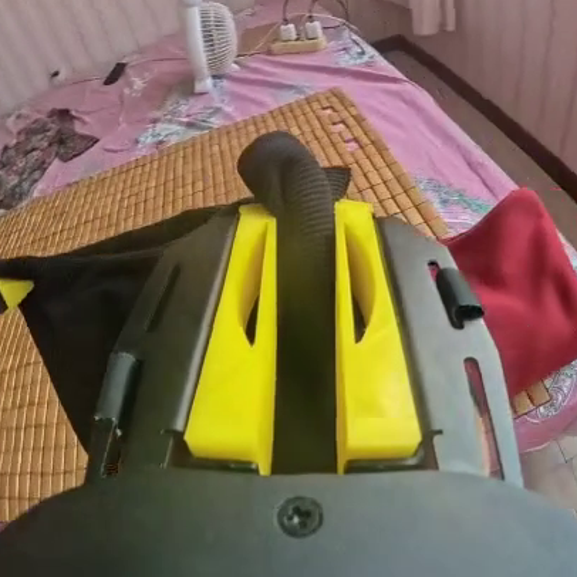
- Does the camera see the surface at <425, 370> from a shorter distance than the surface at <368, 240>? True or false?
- true
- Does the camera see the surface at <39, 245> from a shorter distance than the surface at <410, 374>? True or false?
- false
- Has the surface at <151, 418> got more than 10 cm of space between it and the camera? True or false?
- false
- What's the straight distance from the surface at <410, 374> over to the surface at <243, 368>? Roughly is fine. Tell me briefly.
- About 3 cm, straight-line.
